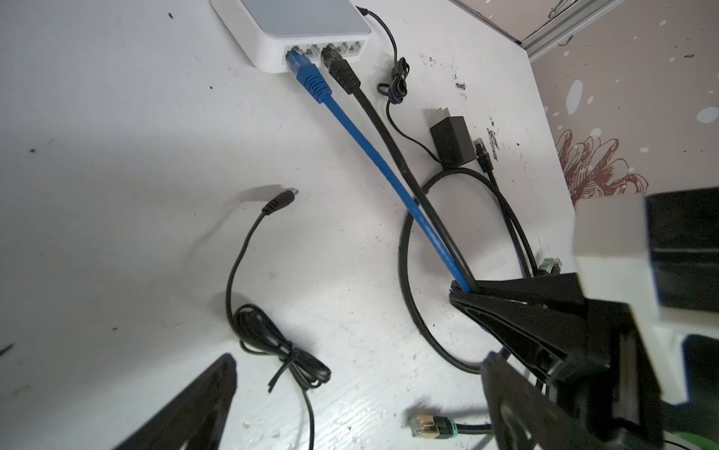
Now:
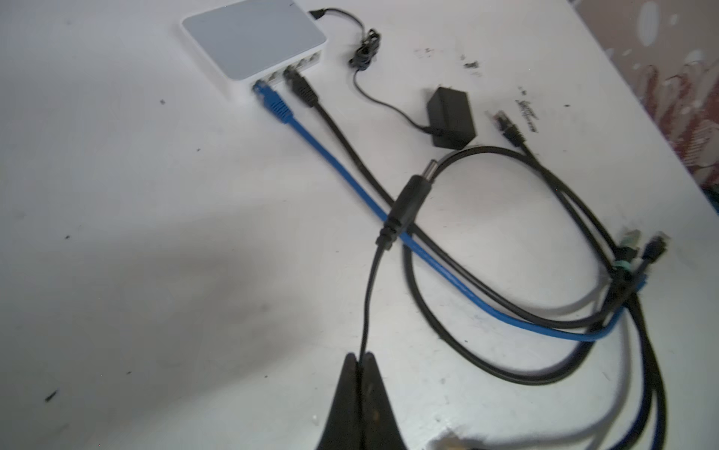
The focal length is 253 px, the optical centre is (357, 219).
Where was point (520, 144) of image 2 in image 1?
[488, 171]
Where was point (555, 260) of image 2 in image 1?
[497, 268]
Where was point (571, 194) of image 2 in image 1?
[514, 220]
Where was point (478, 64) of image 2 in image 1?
[465, 87]
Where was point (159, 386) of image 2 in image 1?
[153, 345]
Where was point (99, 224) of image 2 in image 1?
[81, 144]
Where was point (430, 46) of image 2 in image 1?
[432, 57]
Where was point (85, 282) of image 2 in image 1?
[60, 213]
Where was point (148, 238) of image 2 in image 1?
[145, 176]
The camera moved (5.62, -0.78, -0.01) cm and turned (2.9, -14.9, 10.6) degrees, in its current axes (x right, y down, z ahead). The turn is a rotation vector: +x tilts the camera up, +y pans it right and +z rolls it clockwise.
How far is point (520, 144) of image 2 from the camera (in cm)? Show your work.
In image 1: (488, 171)
Lens distortion: small
Corrected for the turn = (488, 171) rotated by (-2.9, 14.9, -10.6) degrees = (571, 142)
Disparity in x = 571 - 520 = 51 px
Pixels from centre = 571 - 357 = 214 px
Depth = (focal length · move right - pixels from centre · move ahead) / disparity = (253 · 5.62 - 214 · (-0.01)) / 51 = (1421.86 - (-2.14)) / 51 = 1424 / 51 = 27.9 cm
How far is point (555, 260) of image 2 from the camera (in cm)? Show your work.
In image 1: (497, 268)
Lens distortion: small
Corrected for the turn = (497, 268) rotated by (-2.9, 14.9, -10.6) degrees = (612, 254)
Disparity in x = 612 - 555 = 57 px
Pixels from centre = 612 - 357 = 255 px
Depth = (focal length · move right - pixels from centre · move ahead) / disparity = (253 · 5.62 - 255 · (-0.01)) / 57 = (1421.86 - (-2.55)) / 57 = 1424.41 / 57 = 25.0 cm
